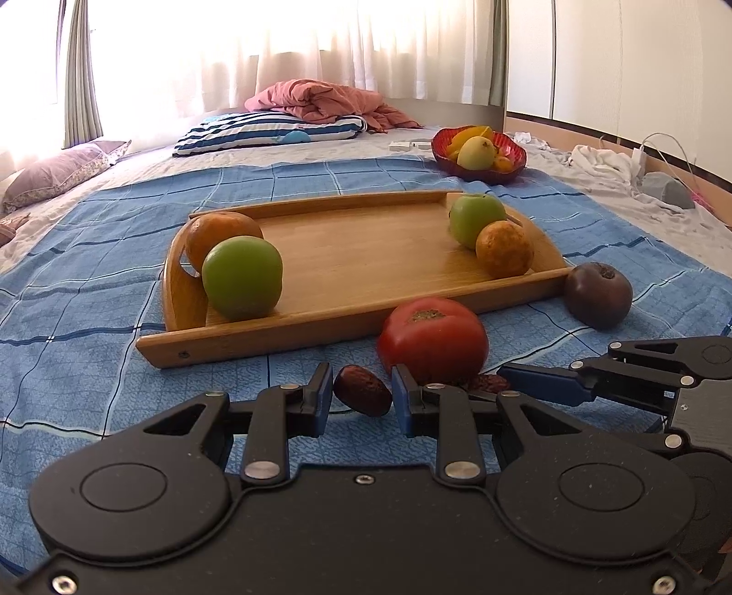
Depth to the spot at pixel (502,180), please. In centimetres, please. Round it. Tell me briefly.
62 centimeters from the camera.

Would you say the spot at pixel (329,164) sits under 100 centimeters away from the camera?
Yes.

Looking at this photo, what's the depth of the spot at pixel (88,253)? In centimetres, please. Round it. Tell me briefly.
Roughly 33 centimeters.

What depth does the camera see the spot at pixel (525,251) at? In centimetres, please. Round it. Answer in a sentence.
That's 25 centimeters.

